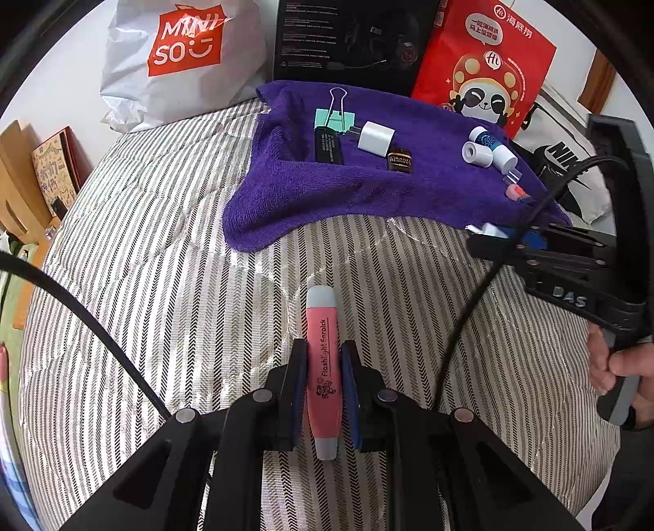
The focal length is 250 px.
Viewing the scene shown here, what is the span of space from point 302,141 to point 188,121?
17.4 cm

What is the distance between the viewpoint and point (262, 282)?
0.143 metres

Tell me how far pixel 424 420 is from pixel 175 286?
0.476ft

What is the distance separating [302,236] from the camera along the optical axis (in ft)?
0.533

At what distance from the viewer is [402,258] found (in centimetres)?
16.4

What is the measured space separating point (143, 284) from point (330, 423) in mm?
137

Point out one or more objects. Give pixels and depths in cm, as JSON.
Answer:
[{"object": "pink flashlight ear pick", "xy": [323, 367], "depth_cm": 11.0}]

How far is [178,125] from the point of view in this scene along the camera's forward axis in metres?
0.232

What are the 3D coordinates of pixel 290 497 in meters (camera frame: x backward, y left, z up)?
(-0.087, 0.016, -0.102)

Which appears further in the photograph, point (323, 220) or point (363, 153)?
point (363, 153)

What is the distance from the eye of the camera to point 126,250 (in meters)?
0.142

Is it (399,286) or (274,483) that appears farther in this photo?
(399,286)

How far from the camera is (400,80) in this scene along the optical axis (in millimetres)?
266

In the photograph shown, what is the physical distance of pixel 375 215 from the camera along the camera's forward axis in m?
0.179

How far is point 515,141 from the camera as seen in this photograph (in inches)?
12.64

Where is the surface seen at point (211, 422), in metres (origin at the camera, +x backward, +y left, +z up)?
(-0.066, 0.036, -0.045)

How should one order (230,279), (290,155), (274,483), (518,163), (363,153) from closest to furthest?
(274,483) < (230,279) < (290,155) < (363,153) < (518,163)

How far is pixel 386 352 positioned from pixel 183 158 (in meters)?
0.244
